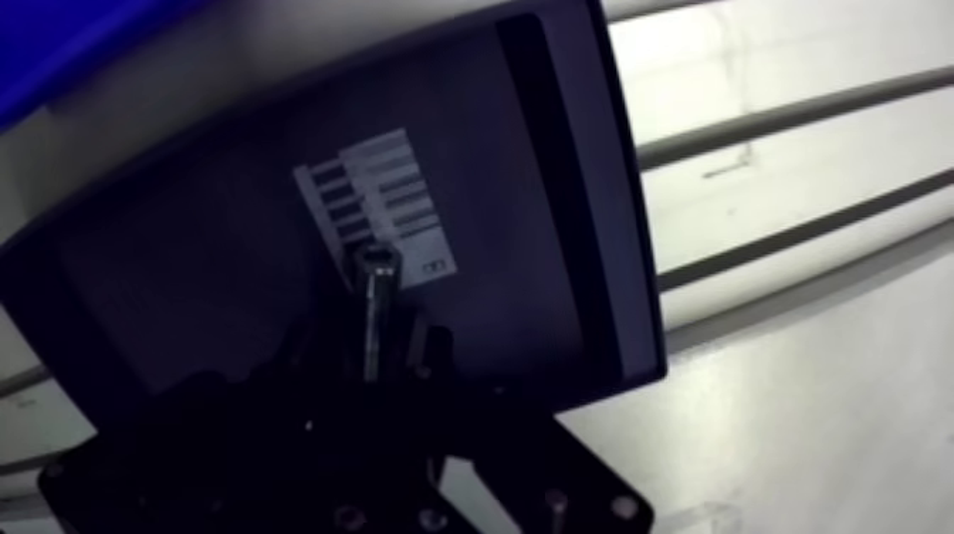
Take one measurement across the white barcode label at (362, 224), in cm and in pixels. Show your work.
Physical size ≈ 3.6 cm
Endpoints: (324, 240), (430, 197)
Apparent size = √((430 - 324)² + (240 - 197)²) = 114 px
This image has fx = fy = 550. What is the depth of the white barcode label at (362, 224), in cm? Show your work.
Depth = focal length × physical size / apparent size = 550 × 3.6 / 114 = 17.4 cm
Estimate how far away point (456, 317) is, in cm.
18.4
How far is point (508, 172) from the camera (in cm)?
15.9
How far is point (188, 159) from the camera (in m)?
0.148
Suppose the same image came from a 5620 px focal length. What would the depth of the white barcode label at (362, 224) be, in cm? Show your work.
Depth = focal length × physical size / apparent size = 5620 × 3.6 / 114 = 177.5 cm
